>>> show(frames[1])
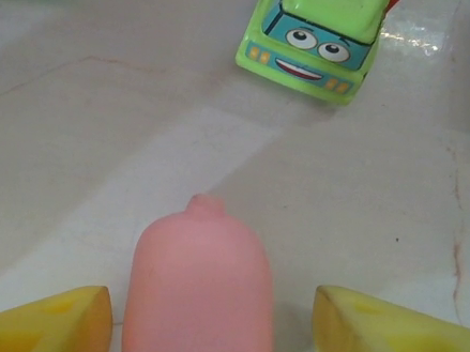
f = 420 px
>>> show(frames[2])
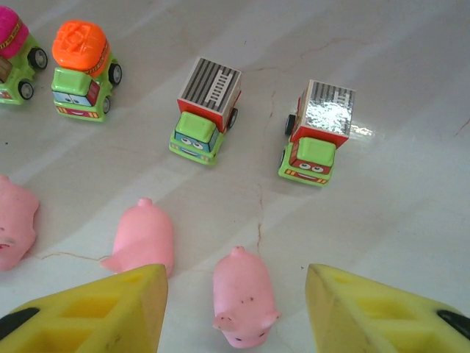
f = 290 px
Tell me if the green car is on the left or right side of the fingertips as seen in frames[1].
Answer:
right
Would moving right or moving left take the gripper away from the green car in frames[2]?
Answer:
right
